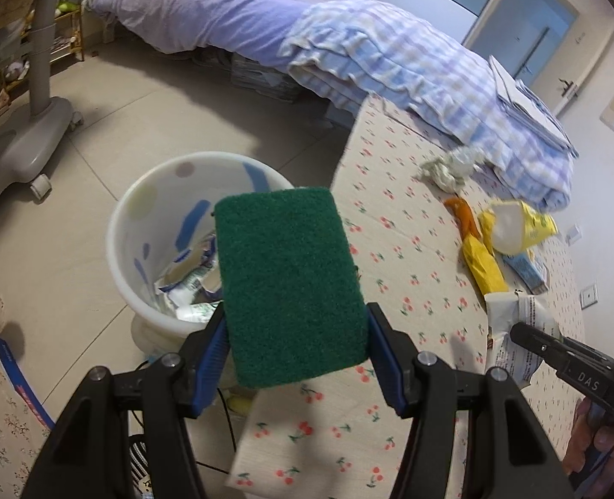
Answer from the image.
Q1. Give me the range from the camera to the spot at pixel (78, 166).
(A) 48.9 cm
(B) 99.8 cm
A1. A

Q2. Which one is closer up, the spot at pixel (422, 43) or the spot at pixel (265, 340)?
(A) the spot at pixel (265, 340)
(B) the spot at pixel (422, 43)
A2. A

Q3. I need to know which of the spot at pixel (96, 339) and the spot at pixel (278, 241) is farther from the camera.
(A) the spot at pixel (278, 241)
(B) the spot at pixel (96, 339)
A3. B

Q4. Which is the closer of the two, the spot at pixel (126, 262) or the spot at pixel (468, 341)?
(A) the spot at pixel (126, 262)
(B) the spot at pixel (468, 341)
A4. A

